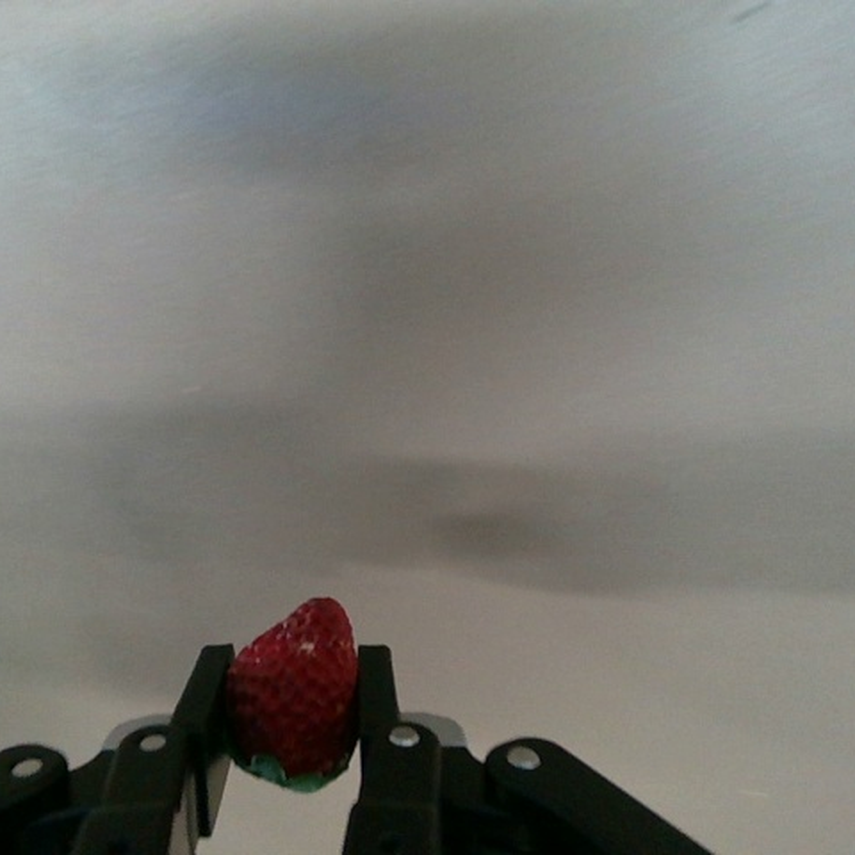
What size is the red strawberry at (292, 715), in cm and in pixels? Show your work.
Physical size: about 3.3 cm
Edge pixels: (292, 615), (292, 786)
Size in the image = 786 - 615 = 171 px
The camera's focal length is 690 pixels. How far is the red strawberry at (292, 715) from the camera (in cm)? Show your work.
Distance from the camera = focal length * physical size / size in the image = 690 * 3.3 / 171 = 13.3 cm
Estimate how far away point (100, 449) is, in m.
0.230
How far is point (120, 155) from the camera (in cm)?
17.9
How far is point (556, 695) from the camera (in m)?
0.221
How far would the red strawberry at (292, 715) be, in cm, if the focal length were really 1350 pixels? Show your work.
Distance from the camera = focal length * physical size / size in the image = 1350 * 3.3 / 171 = 26.1 cm
